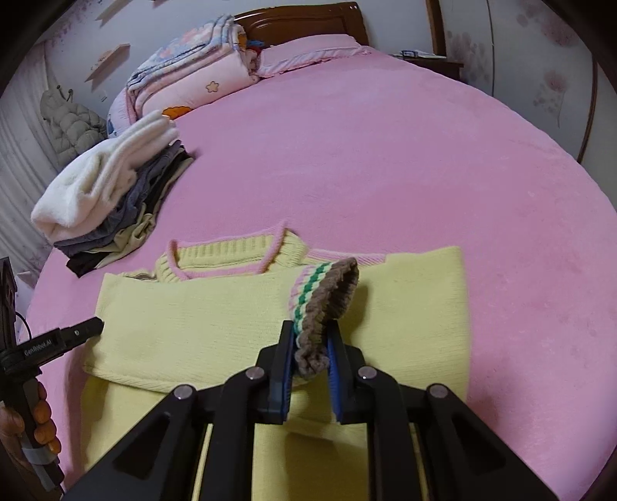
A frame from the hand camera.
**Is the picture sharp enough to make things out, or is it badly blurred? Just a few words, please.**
Fairly sharp, not badly blurred.

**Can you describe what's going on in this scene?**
A black two-jawed gripper is holding the striped end of a yellow knit sweater that is spread out on a bed with a pink cover. A stack of folded clothes sits to the left, with folded bedding and a pillow near the wooden headboard. On the left edge, a hand is holding another black gripper-like device.

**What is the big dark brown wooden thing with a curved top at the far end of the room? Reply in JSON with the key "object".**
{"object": "headboard"}

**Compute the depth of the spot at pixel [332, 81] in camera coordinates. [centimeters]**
55.1cm.

